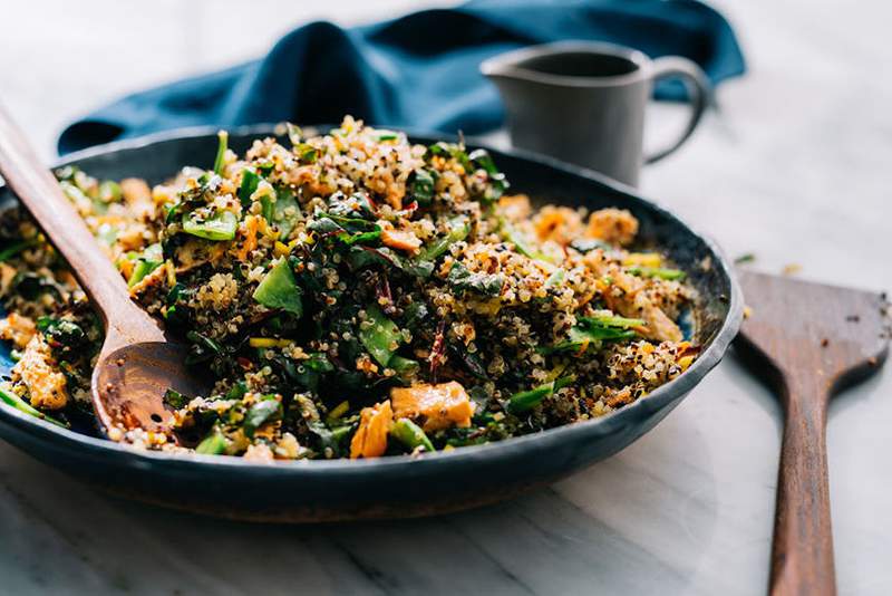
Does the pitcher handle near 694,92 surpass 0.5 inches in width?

yes

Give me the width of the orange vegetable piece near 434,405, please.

0.6 inches

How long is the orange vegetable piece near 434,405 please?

1.1 inches

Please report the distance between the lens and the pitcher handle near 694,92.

30.3 inches

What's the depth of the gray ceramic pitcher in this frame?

28.3 inches

